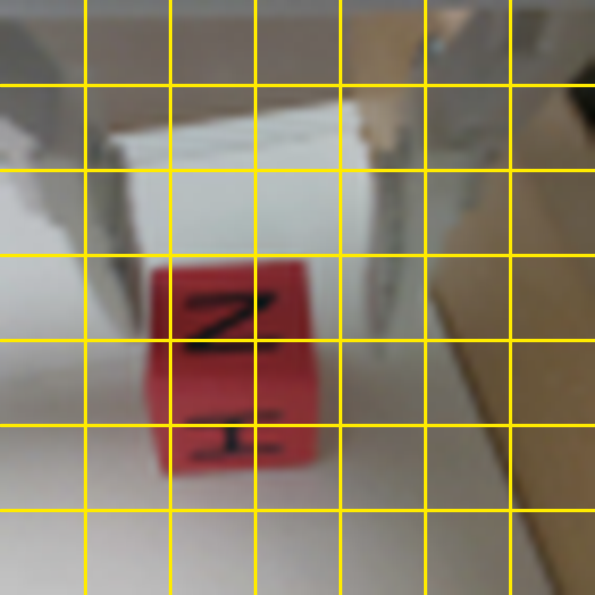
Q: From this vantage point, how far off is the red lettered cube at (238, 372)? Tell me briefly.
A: Around 17.9 cm.
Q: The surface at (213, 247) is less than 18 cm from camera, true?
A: No
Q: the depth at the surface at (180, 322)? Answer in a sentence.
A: It's roughly 18.4 cm from the lens.
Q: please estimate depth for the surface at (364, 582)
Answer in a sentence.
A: It's 19.0 cm away.
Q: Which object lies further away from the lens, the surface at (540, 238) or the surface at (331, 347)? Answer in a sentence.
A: The surface at (331, 347), it's more distant.
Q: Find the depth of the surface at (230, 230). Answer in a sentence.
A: Its depth is about 25.1 cm.
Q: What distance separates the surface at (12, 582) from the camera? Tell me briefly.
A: Approximately 18.8 cm.
